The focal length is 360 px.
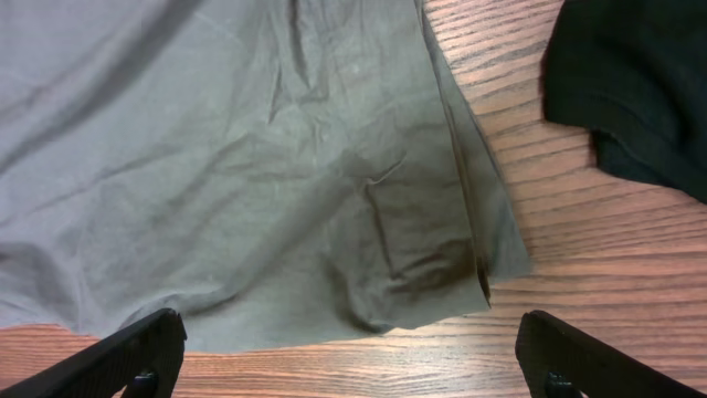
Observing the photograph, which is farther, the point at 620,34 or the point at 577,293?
the point at 577,293

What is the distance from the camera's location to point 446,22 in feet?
0.615

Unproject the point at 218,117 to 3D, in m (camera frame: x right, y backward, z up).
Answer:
(-0.086, -0.232, 0.052)

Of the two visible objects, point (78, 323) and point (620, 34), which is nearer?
point (620, 34)

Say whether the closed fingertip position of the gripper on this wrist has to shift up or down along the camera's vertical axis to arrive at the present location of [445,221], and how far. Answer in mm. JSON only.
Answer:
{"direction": "up", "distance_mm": 21}

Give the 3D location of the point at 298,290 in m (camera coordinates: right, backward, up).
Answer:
(-0.035, -0.246, -0.064)

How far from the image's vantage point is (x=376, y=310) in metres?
0.235

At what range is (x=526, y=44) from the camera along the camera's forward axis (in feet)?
0.593

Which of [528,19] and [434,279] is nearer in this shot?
[528,19]

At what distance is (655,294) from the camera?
192 mm

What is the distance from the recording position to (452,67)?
0.192 meters

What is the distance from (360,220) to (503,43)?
12.5 cm

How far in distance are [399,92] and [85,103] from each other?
22.5 cm

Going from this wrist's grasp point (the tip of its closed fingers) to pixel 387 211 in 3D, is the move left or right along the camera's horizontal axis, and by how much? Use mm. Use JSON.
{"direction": "right", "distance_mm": 23}

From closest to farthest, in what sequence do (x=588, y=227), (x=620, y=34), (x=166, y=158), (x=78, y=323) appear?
(x=620, y=34) < (x=588, y=227) < (x=166, y=158) < (x=78, y=323)

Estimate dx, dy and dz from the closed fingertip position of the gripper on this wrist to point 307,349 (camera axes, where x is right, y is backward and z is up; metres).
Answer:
(-0.030, -0.162, -0.074)

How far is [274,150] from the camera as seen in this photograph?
228 mm

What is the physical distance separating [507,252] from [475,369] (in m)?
0.082

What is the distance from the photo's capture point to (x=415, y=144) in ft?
0.673

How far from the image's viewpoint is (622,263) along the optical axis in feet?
0.631

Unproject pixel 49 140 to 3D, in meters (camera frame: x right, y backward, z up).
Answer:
(-0.230, -0.271, 0.043)

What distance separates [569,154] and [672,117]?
0.139ft

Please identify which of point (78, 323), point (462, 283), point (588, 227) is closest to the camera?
point (588, 227)

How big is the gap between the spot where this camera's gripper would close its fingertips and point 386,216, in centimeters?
12.9

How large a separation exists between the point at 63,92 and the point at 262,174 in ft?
0.540

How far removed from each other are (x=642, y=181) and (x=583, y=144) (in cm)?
3.2

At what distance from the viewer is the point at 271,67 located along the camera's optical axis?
0.216 meters
